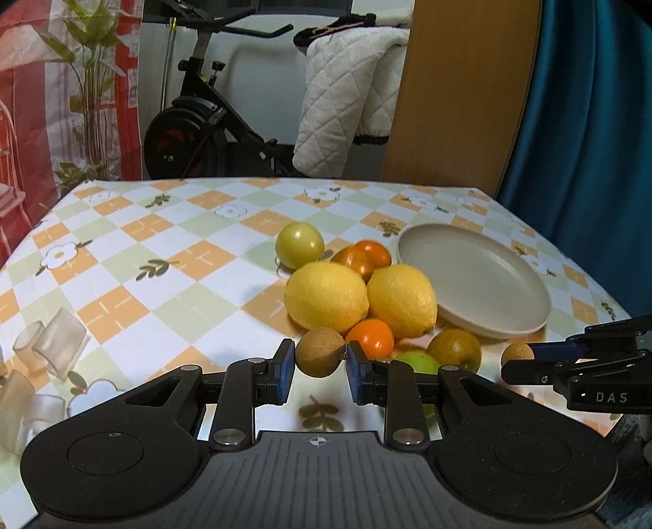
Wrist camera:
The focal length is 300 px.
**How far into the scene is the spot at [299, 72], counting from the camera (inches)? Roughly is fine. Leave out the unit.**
45

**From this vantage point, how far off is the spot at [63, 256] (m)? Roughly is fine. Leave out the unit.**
0.27

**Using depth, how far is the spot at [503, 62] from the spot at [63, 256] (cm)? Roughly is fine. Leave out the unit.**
92

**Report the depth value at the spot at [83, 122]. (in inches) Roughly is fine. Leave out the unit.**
25

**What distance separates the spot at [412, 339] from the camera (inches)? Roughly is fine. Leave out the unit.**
10

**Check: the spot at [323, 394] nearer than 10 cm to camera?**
No

